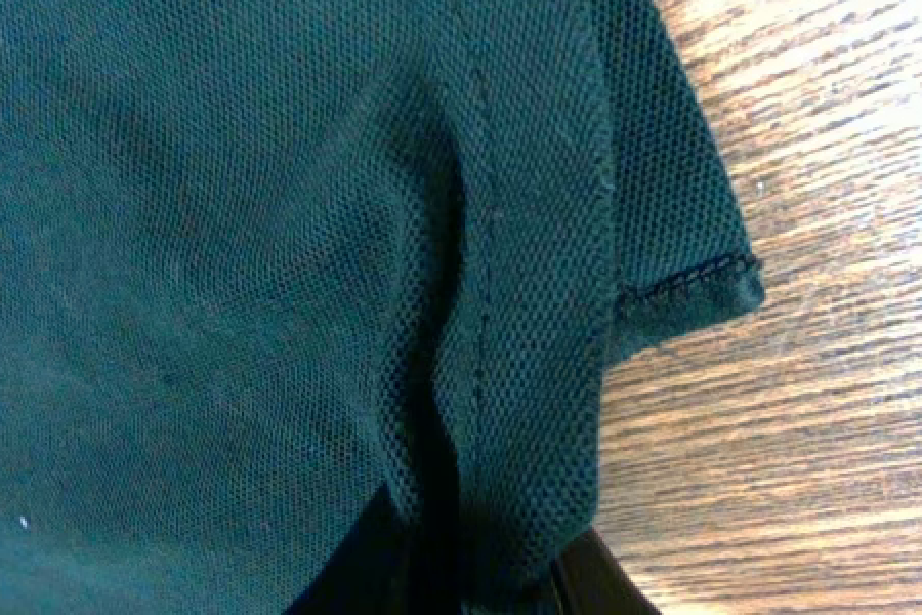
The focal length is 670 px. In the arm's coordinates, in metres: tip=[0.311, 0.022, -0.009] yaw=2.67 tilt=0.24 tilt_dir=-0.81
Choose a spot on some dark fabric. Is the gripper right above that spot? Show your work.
Dark fabric: pixel (281, 193)
Going straight down, the gripper lands at: (482, 487)
Gap right in the picture ~ -0.029 m
Gap up in the picture ~ 0.041 m
Picture right, in the arm's axes = (cos(yaw), sin(yaw)) = (cos(2.67), sin(2.67)) = (-0.891, 0.454)
Picture up, in the arm's axes = (-sin(yaw), cos(yaw)) = (-0.454, -0.891)
Move = gap right * picture right + gap up * picture up = -0.029 * (-0.891, 0.454) + 0.041 * (-0.454, -0.891) = (0.007, -0.050) m
Target = tip + move = (0.311, 0.022) + (0.007, -0.050) = (0.318, -0.028) m
Length of the move = sqrt(0.007**2 + (-0.050)**2) = 0.050 m
Lined up (within 0.02 m)? 0.050 >= 0.02, so no
